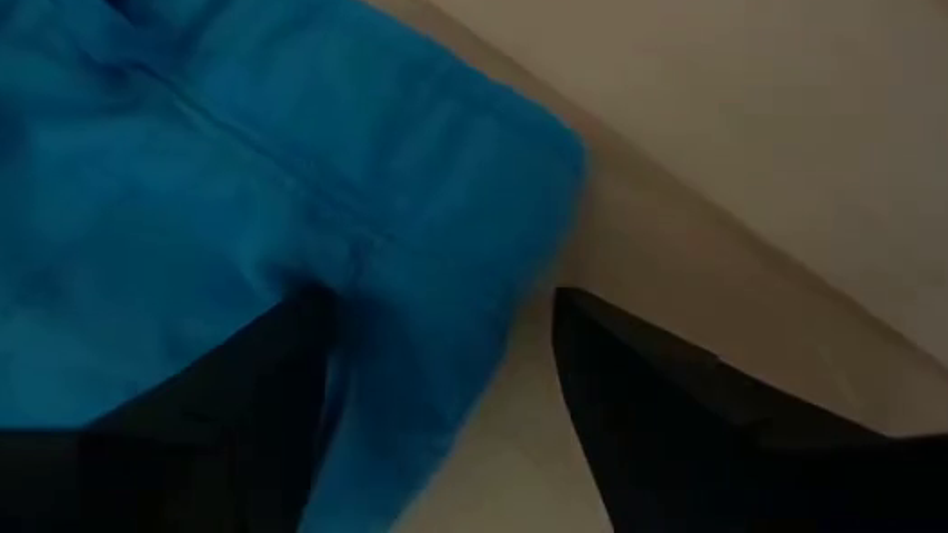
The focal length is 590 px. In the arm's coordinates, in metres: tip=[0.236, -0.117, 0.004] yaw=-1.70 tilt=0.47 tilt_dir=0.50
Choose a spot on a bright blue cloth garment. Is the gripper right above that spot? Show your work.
Bright blue cloth garment: pixel (147, 138)
Going straight down, the gripper lands at: (456, 315)
Offset right in the picture ≈ -0.062 m
Offset up in the picture ≈ 0.035 m
Picture right, in the arm's axes = (cos(yaw), sin(yaw)) = (cos(-1.70), sin(-1.70)) = (-0.129, -0.992)
Picture up, in the arm's axes = (-sin(yaw), cos(yaw)) = (0.992, -0.129)
Move = offset right * picture right + offset up * picture up = -0.062 * (-0.129, -0.992) + 0.035 * (0.992, -0.129) = (0.043, 0.057) m
New position = tip + move = (0.236, -0.117) + (0.043, 0.057) = (0.279, -0.060) m
Distance to move = sqrt(0.043^2 + 0.057^2) = 0.071 m
Lined up (within 0.02 m)? 0.071 >= 0.02, so no
